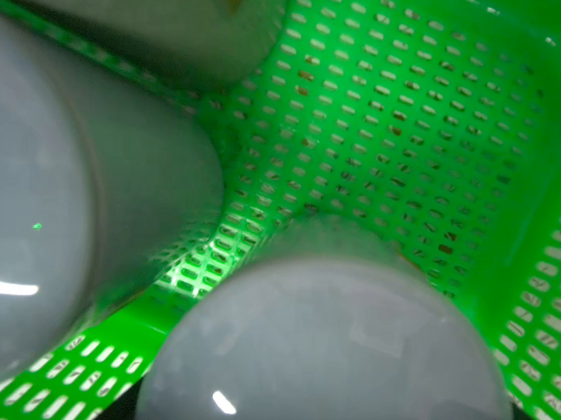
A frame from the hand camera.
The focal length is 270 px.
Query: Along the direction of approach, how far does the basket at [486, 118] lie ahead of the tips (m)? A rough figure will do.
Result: 0.08 m
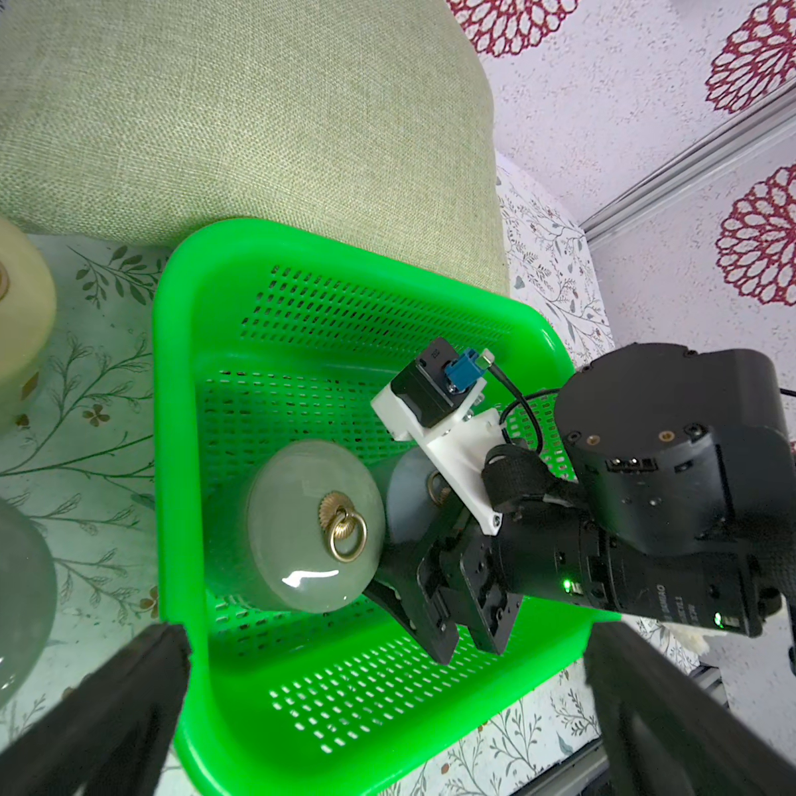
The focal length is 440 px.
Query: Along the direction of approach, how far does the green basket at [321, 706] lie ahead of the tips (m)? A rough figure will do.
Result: 0.08 m
